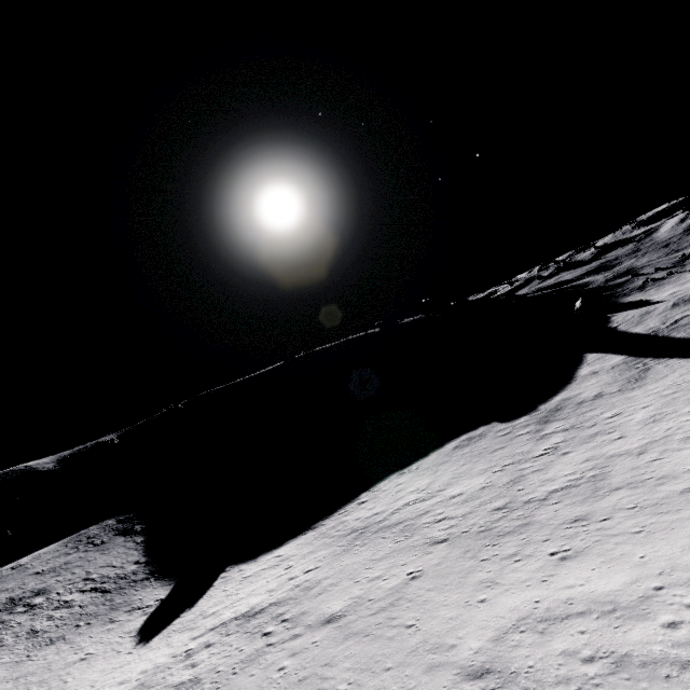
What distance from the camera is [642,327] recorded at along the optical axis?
42.5 m

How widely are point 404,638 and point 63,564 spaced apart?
47728 millimetres

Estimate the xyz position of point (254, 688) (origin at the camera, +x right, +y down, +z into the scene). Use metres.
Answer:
(-3.56, 13.56, 13.62)

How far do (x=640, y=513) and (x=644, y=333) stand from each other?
118ft

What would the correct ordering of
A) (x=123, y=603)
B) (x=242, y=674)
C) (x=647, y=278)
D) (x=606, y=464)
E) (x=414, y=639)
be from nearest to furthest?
(x=414, y=639)
(x=242, y=674)
(x=606, y=464)
(x=123, y=603)
(x=647, y=278)

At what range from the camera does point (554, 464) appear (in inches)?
864

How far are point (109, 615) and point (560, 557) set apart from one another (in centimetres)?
3607

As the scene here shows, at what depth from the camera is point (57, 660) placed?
24656mm

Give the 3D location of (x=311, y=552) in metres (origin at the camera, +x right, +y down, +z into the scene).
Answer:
(-2.62, 16.02, 26.62)

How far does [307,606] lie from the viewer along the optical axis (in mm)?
18188

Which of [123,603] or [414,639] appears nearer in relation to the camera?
[414,639]

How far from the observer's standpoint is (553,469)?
21.3 meters

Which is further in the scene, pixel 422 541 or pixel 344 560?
pixel 344 560

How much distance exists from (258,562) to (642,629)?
28.7 m

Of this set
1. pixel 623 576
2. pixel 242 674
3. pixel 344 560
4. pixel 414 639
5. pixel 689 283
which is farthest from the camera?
pixel 689 283

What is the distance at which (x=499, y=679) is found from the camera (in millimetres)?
9508

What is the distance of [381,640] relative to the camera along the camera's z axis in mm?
13016

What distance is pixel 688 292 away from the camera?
46.0 metres

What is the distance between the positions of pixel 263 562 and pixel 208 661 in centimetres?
1250

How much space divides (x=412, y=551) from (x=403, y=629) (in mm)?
5892

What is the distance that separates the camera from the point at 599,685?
8266 mm

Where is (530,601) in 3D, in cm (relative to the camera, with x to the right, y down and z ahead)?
(635, 874, 1177)
